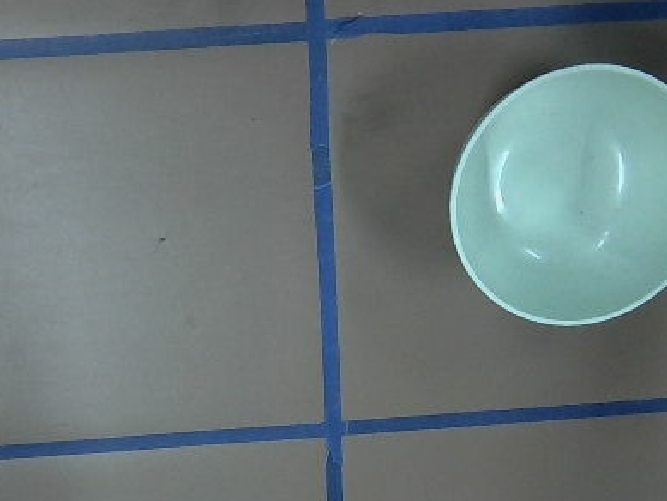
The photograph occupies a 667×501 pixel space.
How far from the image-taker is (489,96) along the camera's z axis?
0.443m

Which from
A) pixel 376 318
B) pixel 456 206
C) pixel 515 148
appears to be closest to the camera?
pixel 456 206

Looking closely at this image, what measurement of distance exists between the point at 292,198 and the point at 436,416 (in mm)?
166

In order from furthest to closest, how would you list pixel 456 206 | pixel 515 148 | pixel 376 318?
pixel 376 318 > pixel 515 148 > pixel 456 206

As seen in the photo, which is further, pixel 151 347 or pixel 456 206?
pixel 151 347

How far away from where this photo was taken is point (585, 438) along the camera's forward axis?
0.511 meters

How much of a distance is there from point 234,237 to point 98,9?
0.462 feet

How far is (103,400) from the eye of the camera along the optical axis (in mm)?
478

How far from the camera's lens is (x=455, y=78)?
0.438m

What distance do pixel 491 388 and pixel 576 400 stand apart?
2.19 inches

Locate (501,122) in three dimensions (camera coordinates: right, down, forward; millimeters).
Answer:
(91, -69, 438)

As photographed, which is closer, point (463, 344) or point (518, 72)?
point (518, 72)

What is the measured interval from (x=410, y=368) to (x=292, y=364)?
0.237 feet

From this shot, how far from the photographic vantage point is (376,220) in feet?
1.503

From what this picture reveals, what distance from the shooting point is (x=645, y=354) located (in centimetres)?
49.6

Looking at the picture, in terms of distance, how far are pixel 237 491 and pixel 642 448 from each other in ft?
0.855

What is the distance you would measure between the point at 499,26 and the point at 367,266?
150 mm

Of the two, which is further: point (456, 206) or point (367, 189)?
point (367, 189)

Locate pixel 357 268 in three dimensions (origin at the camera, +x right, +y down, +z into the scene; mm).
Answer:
(14, 11, 466)

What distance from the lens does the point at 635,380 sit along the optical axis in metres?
0.501

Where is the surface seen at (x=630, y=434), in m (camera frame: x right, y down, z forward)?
(0.189, 0.118, 0.512)

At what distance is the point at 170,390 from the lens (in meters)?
0.479

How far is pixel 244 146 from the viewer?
0.440 metres
